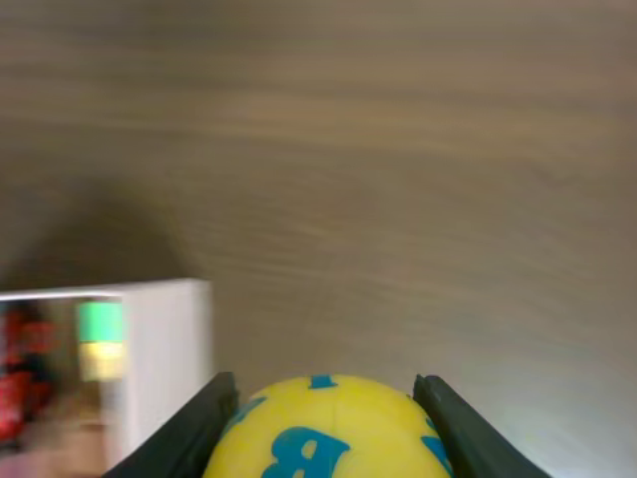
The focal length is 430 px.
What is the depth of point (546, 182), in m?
0.289
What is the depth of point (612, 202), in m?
0.283
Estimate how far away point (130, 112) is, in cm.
32.6
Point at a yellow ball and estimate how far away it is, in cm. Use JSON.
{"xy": [324, 425], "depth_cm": 6.3}
